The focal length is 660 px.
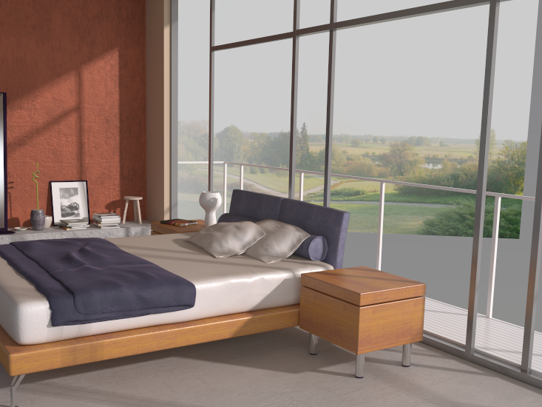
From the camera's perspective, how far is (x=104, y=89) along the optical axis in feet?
27.6

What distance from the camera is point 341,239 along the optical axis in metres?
4.86

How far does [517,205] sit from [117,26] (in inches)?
768

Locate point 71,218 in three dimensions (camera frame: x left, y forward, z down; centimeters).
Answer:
(250, 828, 19)

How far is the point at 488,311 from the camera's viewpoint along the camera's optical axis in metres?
5.21

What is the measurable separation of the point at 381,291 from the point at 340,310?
0.95 ft

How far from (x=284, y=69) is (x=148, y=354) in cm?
2126

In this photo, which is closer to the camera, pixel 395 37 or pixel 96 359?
pixel 96 359

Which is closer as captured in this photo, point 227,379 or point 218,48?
point 227,379

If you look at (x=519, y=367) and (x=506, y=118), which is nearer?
(x=519, y=367)

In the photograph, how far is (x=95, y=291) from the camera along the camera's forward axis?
12.4ft

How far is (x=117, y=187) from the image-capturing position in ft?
28.4

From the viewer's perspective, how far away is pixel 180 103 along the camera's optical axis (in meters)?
25.4

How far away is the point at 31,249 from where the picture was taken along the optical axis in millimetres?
4888

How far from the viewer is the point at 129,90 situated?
8.60 m

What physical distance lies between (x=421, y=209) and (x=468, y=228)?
6.22 feet

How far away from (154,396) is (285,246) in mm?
1614

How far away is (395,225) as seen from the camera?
981 inches

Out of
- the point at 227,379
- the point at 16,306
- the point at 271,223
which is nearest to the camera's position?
the point at 16,306

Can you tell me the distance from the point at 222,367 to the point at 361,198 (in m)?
21.1

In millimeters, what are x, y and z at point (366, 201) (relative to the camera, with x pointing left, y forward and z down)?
(-3640, 24955, -68)

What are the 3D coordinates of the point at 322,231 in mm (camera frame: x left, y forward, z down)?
(-398, 5019, 219)

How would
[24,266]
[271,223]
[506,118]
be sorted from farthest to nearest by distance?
1. [506,118]
2. [271,223]
3. [24,266]
